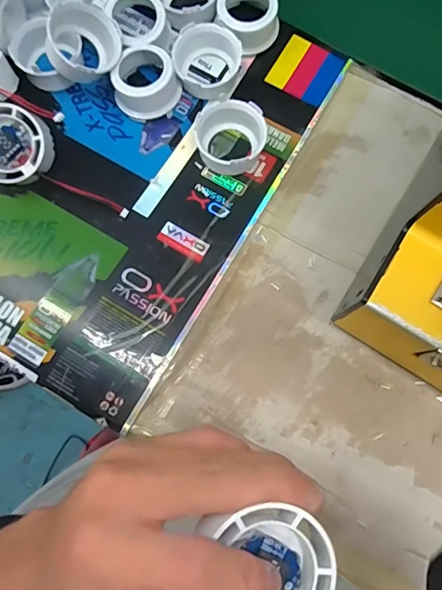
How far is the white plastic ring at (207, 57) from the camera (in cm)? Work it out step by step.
Endpoints: (206, 23), (206, 100)
Real size ≈ 6.2 cm
Size in pixels = 100 − 23 = 77 px
Focal length ≈ 450 px
Distance from the camera = focal length × real size / size in pixels = 450 × 6.2 / 77 = 36.2 cm
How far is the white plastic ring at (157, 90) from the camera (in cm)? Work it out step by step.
Endpoints: (146, 44), (146, 121)
Real size ≈ 6.0 cm
Size in pixels = 121 − 44 = 77 px
Distance from the camera = focal length × real size / size in pixels = 450 × 6.0 / 77 = 35.1 cm
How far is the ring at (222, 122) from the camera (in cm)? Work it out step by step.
Endpoints: (231, 99), (231, 176)
Real size ≈ 5.9 cm
Size in pixels = 176 − 99 = 77 px
Distance from the camera = focal length × real size / size in pixels = 450 × 5.9 / 77 = 34.5 cm
